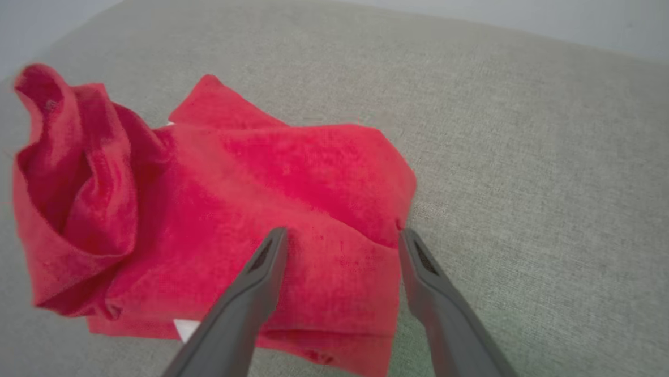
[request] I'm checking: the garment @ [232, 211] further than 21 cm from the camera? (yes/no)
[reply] no
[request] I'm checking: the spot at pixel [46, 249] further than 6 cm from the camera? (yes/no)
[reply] yes
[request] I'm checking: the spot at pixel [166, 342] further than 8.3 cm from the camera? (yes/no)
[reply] yes
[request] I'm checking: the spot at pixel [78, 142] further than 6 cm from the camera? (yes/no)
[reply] yes
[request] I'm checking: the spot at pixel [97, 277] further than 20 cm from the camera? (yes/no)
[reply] no
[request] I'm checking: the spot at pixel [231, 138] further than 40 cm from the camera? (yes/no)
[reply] no
